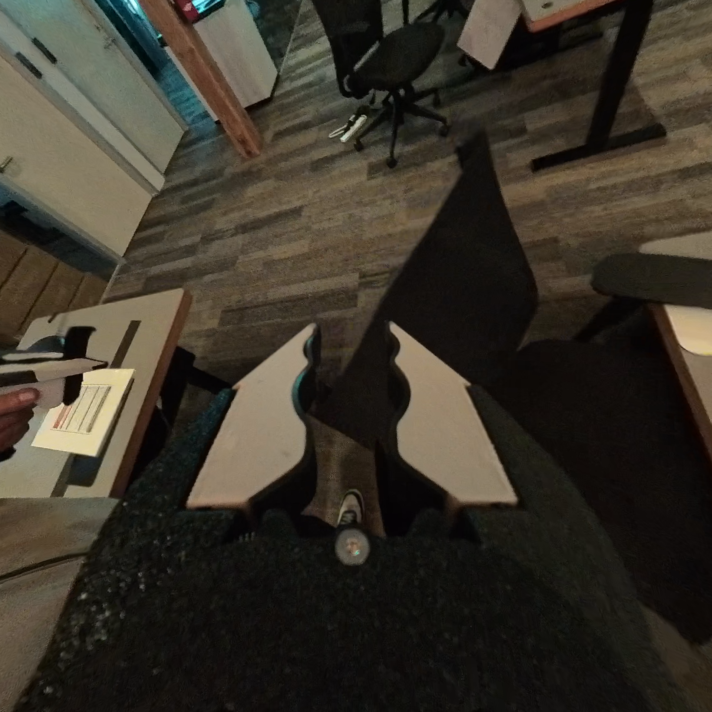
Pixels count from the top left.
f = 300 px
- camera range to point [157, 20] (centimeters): 203.9
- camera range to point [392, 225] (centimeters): 184.5
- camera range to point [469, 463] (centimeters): 7.0
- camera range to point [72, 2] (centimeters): 266.9
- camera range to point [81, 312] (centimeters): 99.7
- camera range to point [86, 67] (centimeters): 272.9
